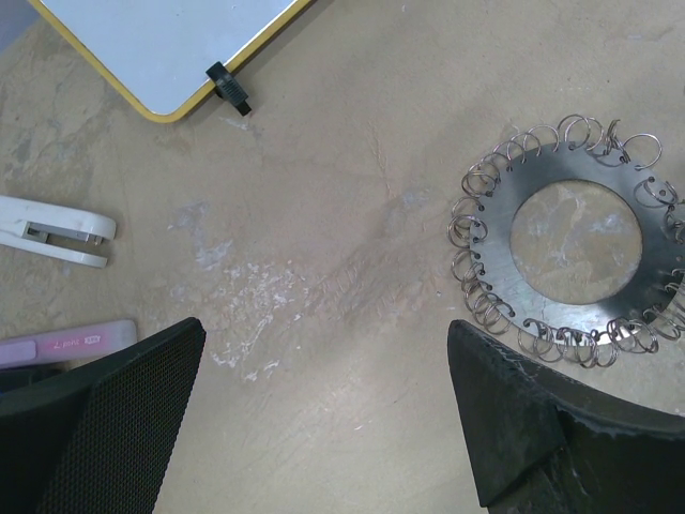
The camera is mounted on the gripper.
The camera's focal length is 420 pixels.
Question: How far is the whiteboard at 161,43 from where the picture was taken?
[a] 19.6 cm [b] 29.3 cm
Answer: b

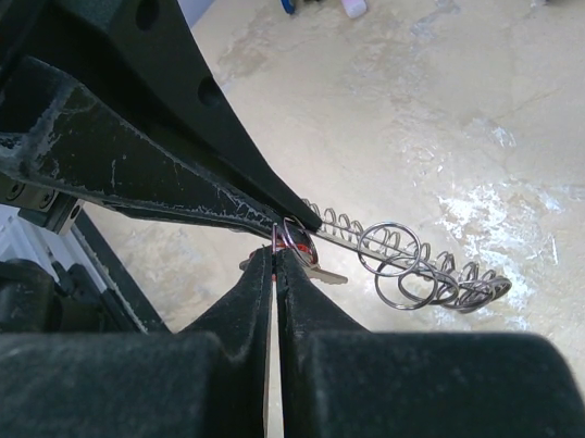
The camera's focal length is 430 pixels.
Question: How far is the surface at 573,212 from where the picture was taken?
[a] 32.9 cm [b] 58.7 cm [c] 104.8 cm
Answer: a

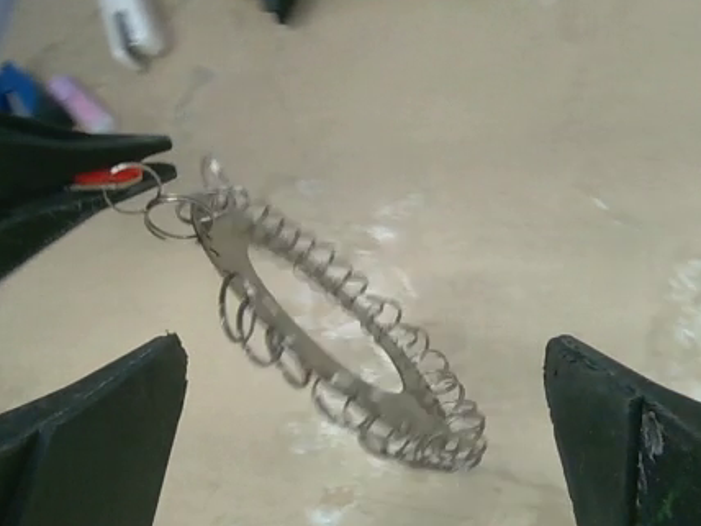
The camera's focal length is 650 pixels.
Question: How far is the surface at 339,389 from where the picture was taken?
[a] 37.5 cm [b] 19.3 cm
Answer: a

